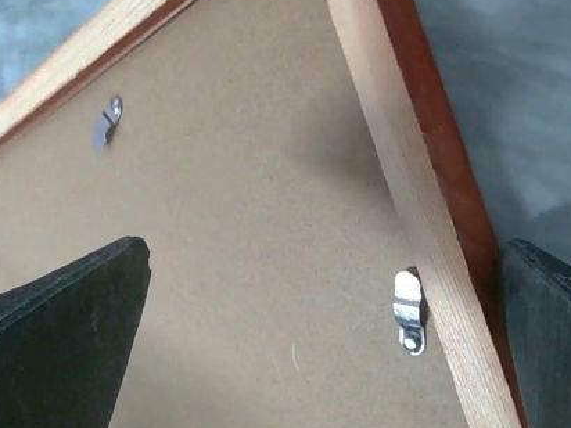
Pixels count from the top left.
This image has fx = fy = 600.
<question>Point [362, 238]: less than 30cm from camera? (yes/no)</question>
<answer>yes</answer>
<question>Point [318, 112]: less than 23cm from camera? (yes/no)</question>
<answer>yes</answer>
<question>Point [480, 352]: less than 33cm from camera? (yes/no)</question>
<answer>yes</answer>
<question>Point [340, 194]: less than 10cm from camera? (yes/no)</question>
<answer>no</answer>
